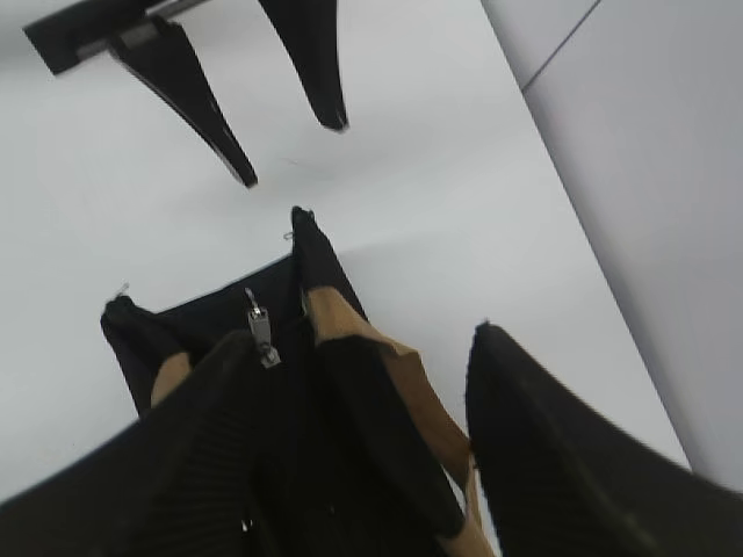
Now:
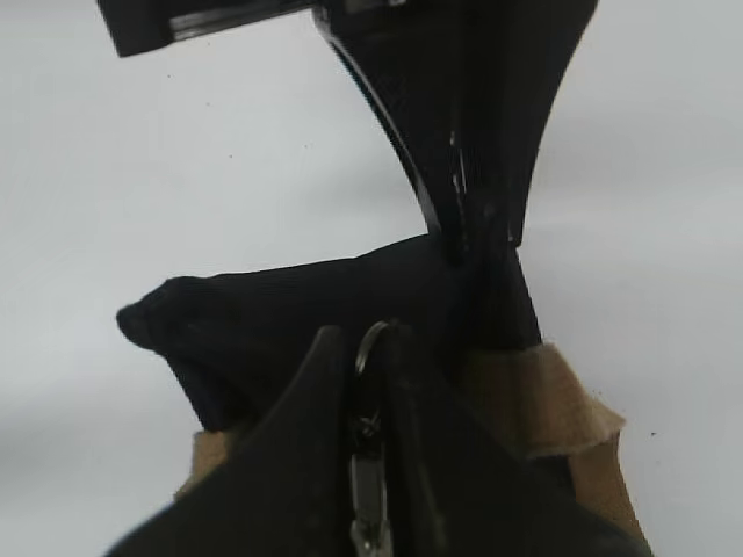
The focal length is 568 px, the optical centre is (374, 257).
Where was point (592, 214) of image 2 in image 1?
[411, 224]
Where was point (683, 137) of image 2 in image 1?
[462, 163]
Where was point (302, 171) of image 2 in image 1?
[190, 223]
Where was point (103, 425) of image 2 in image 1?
[51, 452]
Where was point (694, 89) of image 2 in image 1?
[464, 130]
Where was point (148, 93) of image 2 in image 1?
[51, 179]
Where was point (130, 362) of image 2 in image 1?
[67, 397]
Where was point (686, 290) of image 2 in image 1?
[482, 267]
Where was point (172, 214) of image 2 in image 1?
[86, 272]
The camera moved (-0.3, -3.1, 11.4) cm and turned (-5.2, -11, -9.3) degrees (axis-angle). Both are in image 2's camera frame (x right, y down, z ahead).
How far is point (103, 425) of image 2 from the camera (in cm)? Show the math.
In image 1: (51, 452)
Lens distortion: small
Without the rotation = (51, 452) rotated by (5.2, 11, 9.3) degrees = (168, 342)
Parallax in y = 342 - 425 = -83 px
Pixels from centre = 342 - 257 = 85 px
Depth = (focal length * move down - pixels from centre * move ahead) / parallax = (568 * (-3.1) - 85 * 11.4) / (-83) = (-1760.8 - 969) / (-83) = -2729.8 / (-83) = 32.9 cm
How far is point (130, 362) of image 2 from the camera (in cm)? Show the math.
In image 1: (67, 397)
Lens distortion: small
Without the rotation = (67, 397) rotated by (5.2, 11, 9.3) degrees = (186, 297)
Parallax in y = 297 - 362 = -65 px
Pixels from centre = 297 - 257 = 40 px
Depth = (focal length * move down - pixels from centre * move ahead) / parallax = (568 * (-3.1) - 40 * 11.4) / (-65) = (-1760.8 - 456) / (-65) = -2216.8 / (-65) = 34.1 cm
